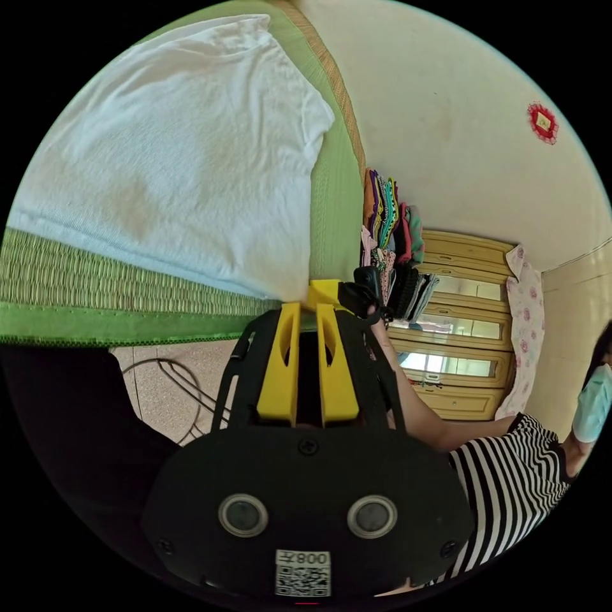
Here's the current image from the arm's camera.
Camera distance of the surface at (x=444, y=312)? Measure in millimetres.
Around 1416 millimetres
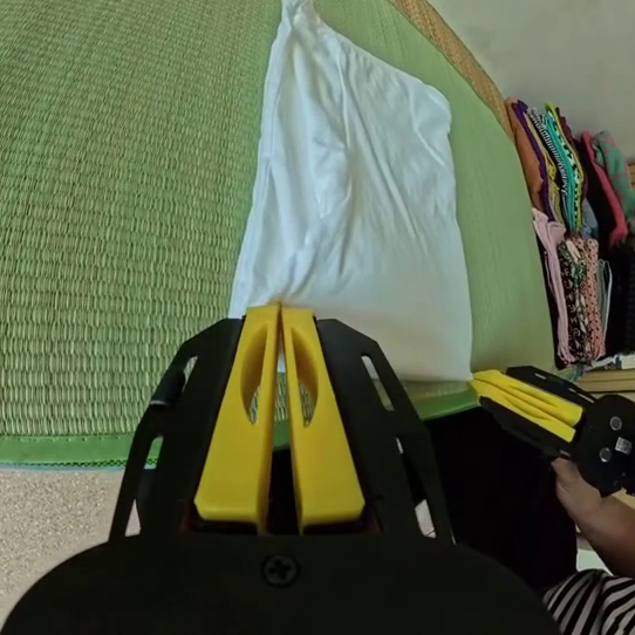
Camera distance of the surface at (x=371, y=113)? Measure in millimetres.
Around 353 millimetres
